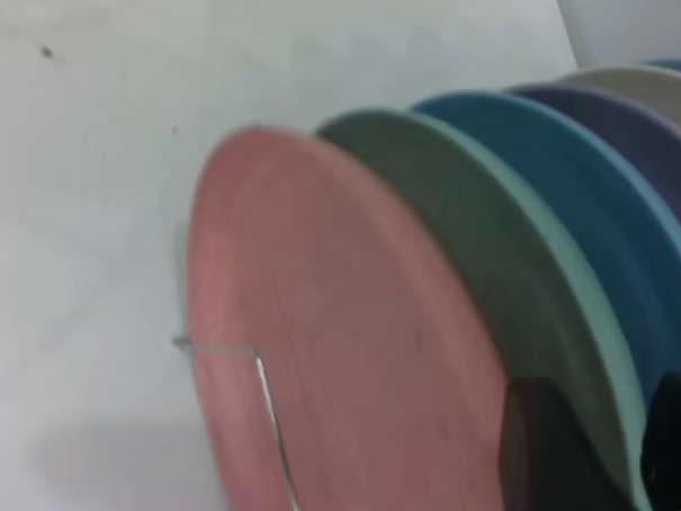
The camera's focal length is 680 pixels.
Between the surface at (104,24) and the surface at (261,89), how far is it?
88 millimeters
What's the camera depth reading for the surface at (102,477)?
311 millimeters
Going by depth from the camera, is the surface at (148,419) the nearer one relative to the surface at (558,453)? Return a boolean.
false
Could you tell me how far apart the surface at (148,419) and the surface at (179,95) really are?
168 millimeters
Does the surface at (261,89) lie beyond 200 millimeters of the camera? Return a boolean.
true
Along the viewing direction, how far away is the surface at (104,24)?
354 millimeters
